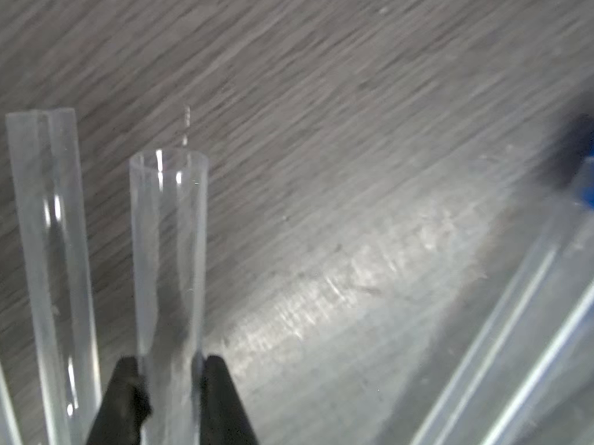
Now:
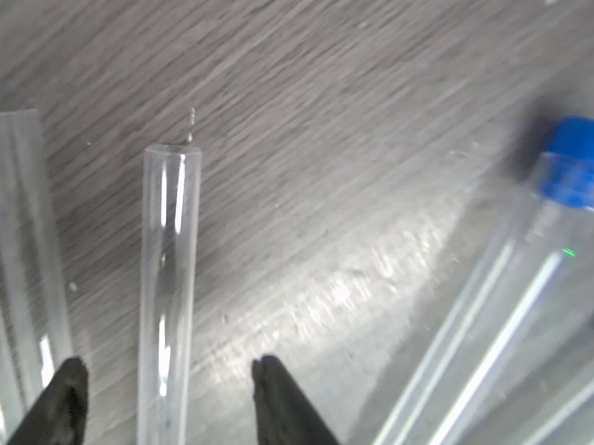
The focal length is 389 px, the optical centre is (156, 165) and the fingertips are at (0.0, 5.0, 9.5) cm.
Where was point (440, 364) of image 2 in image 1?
[466, 391]
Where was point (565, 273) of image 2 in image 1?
out of view
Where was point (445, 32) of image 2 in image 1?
[479, 19]
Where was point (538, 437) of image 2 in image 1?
out of view
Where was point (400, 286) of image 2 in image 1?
[421, 305]
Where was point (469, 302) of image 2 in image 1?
[500, 323]
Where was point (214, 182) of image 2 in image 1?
[213, 191]
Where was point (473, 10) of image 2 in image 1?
out of view
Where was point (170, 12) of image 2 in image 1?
out of view
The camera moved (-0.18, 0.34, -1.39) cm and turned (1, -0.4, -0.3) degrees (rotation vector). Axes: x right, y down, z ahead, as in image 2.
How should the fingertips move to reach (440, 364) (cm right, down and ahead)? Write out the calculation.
Match in image 1: (466, 391)
Lens distortion: small
Corrected for the turn = (466, 391) rotated by (-1, 0.4, 0.3) degrees = (473, 403)
Parallax in y = 403 - 364 = 39 px
Pixels from centre = 403 - 165 = 238 px
Depth = (focal length * move down - pixels from centre * move ahead) / parallax = (389 * 0.34 - 238 * (-1.39)) / 39 = (132.26 - (-330.82)) / 39 = 463.08 / 39 = 11.9 cm
Right of the camera ≈ 8.7 cm
Down from the camera ≈ 5.7 cm
From the fingertips = (right, down, depth) - fingertips = (8.7, 5.7, 11.9) - (0.0, 5.0, 9.5) = (8.7, 0.7, 2.4) cm
Between the fingers? no
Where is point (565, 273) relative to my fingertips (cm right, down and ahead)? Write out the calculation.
Match in image 1: out of view, so can't triangulate
Depth ≈ 11.4 cm
Right of the camera ≈ 12.0 cm
Down from the camera ≈ 3.0 cm
From the fingertips = (right, down, depth) - fingertips = (12.0, 3.0, 11.4) - (0.0, 5.0, 9.5) = (12.0, -2.0, 1.9) cm
Between the fingers? no
